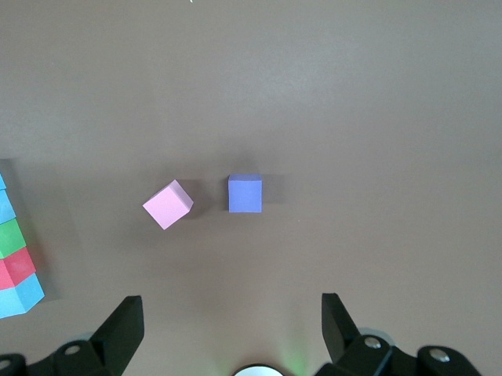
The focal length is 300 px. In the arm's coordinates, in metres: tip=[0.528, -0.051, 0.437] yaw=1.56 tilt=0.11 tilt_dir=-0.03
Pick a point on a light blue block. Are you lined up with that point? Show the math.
Light blue block: pixel (245, 187)
Spot straight below the gripper: (245, 169)
Gap right in the picture ≈ 0.000 m
Gap up in the picture ≈ -0.023 m
Picture right, in the arm's axes = (cos(yaw), sin(yaw)) = (cos(1.56), sin(1.56)) = (0.011, 1.000)
Picture up, in the arm's axes = (-sin(yaw), cos(yaw)) = (-1.000, 0.011)
Move = gap right × picture right + gap up × picture up = 0.000 × (0.011, 1.000) + (-0.023) × (-1.000, 0.011) = (0.023, 0.000) m
Goal = tip + move = (0.528, -0.051) + (0.023, 0.000) = (0.551, -0.051) m
Length of the move = √(0.023² + 0.000²) = 0.023 m
Lined up (within 0.02 m)? 0.023 ≥ 0.02, so no
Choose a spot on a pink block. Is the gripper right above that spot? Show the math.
Pink block: pixel (171, 203)
Spot straight below the gripper: (245, 169)
Gap right in the picture ≈ -0.132 m
Gap up in the picture ≈ -0.049 m
Picture right, in the arm's axes = (cos(yaw), sin(yaw)) = (cos(1.56), sin(1.56)) = (0.011, 1.000)
Picture up, in the arm's axes = (-sin(yaw), cos(yaw)) = (-1.000, 0.011)
Move = gap right × picture right + gap up × picture up = -0.132 × (0.011, 1.000) + (-0.049) × (-1.000, 0.011) = (0.048, -0.133) m
Goal = tip + move = (0.528, -0.051) + (0.048, -0.133) = (0.576, -0.184) m
Length of the move = √(0.048² + (-0.133)²) = 0.141 m
Lined up (within 0.02 m)? 0.141 ≥ 0.02, so no
